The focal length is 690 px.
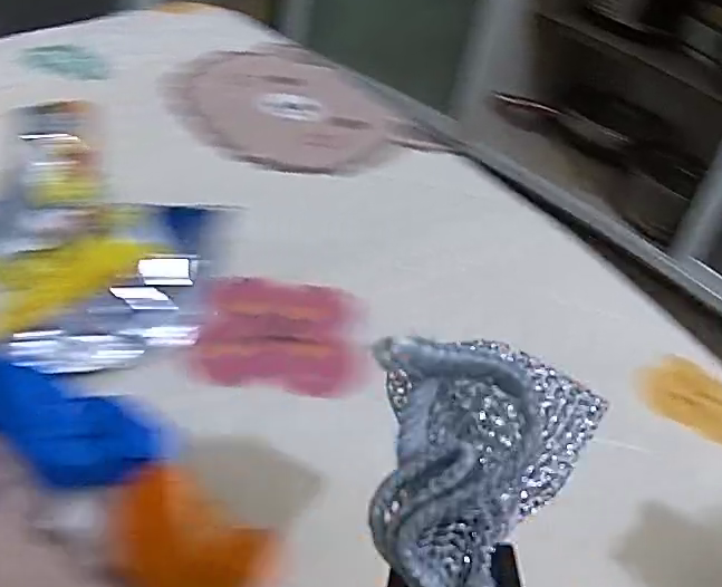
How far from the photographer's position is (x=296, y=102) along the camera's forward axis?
0.519 metres

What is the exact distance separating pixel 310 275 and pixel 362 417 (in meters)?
0.097

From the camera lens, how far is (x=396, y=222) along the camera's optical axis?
404 millimetres

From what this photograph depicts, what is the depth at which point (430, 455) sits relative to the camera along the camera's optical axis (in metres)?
0.128

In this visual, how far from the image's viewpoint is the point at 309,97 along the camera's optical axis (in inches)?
20.76

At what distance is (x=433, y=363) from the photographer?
0.483ft

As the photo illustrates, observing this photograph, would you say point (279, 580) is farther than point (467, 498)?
Yes

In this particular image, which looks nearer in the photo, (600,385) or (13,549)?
(13,549)

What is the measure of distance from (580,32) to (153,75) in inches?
42.55

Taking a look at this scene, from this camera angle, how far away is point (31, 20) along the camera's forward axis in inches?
48.45

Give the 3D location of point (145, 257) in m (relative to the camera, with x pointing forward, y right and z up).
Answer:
(0.242, -0.078, 0.015)

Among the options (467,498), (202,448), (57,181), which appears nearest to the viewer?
(467,498)

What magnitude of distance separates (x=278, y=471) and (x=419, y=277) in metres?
0.149

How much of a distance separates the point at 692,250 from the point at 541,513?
1.087m

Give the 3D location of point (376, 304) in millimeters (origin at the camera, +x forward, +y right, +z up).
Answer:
(340, 8, -5)

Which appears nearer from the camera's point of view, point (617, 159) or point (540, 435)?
point (540, 435)

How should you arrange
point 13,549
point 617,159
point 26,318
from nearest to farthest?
point 13,549 < point 26,318 < point 617,159

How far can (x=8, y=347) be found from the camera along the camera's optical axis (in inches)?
9.15

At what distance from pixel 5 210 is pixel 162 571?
10.14 inches

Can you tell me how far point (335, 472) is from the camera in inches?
10.04

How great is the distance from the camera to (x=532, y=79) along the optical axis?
149.3cm

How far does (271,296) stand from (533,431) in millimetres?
215

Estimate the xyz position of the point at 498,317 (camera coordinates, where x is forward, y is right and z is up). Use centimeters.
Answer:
(34.9, 7.0, -1.2)
